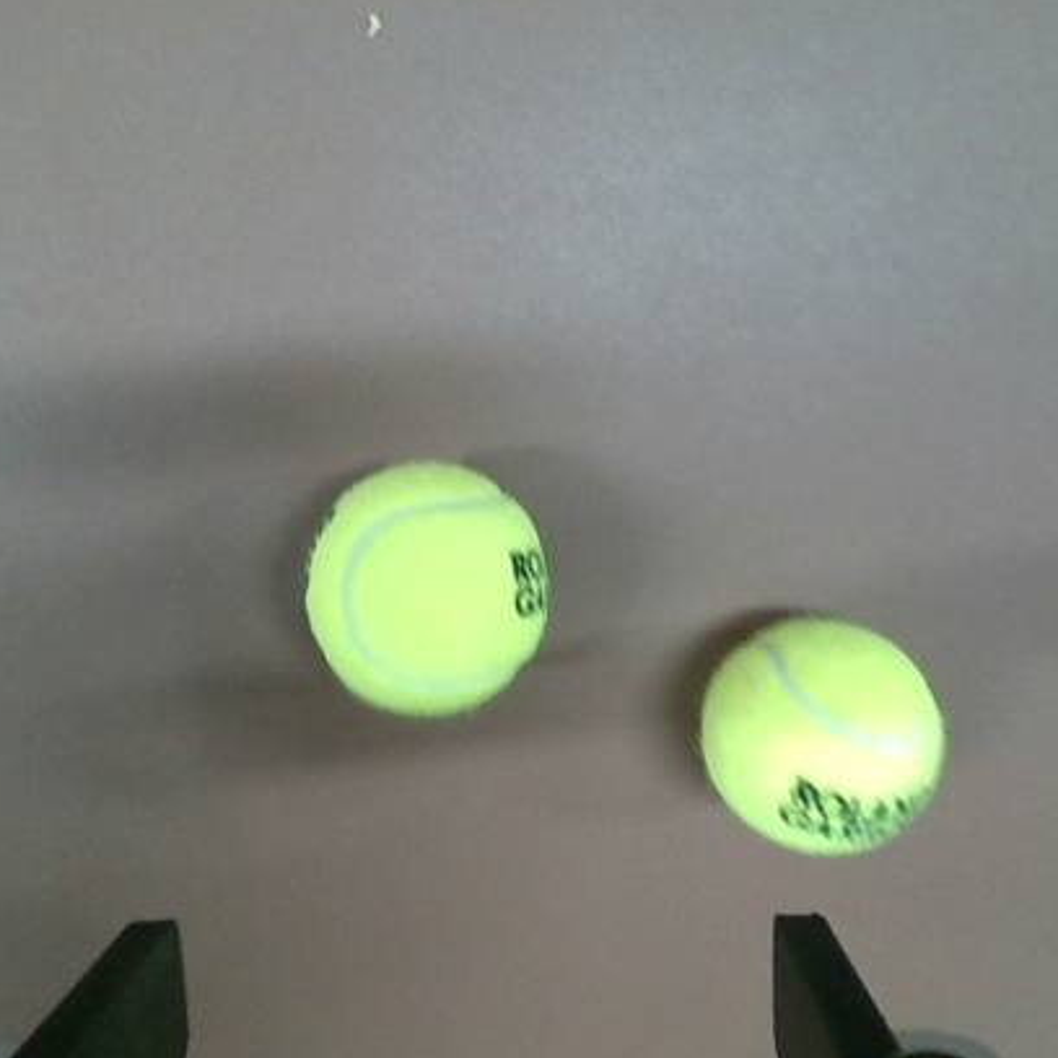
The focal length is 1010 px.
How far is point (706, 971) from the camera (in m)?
0.34
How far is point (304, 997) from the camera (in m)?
0.34
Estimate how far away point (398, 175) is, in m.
0.28
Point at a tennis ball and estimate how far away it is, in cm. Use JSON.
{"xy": [426, 595], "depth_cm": 24.8}
